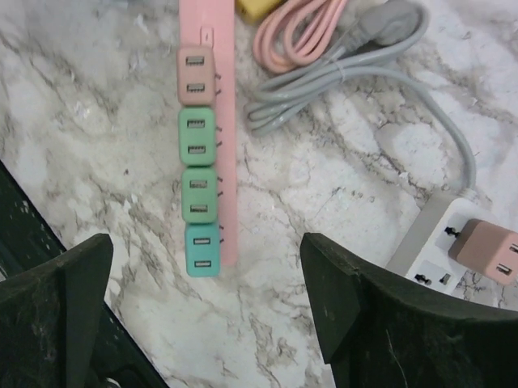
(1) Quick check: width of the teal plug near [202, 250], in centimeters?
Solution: 2.5 cm
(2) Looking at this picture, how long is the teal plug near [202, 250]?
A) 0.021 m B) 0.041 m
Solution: B
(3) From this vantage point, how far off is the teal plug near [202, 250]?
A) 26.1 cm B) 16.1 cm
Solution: A
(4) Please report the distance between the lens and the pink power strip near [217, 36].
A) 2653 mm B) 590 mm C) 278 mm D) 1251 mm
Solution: C
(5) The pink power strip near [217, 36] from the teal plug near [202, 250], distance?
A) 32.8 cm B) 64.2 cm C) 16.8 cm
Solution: C
